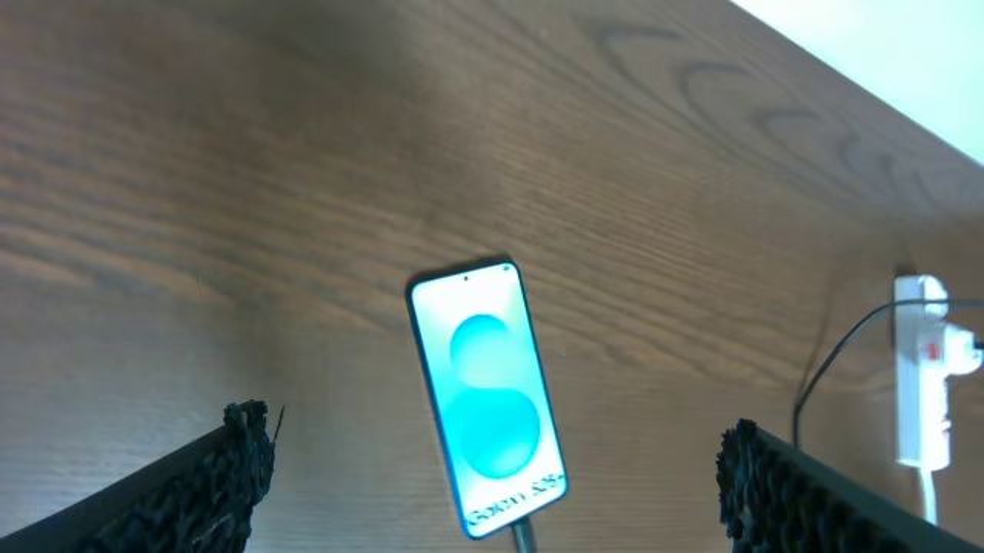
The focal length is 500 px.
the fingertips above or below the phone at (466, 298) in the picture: below
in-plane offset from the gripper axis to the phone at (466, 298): 1.7 centimetres to the left; 7.2 centimetres down
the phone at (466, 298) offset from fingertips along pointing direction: 19.4 centimetres
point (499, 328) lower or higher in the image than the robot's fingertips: higher
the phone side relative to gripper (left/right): left
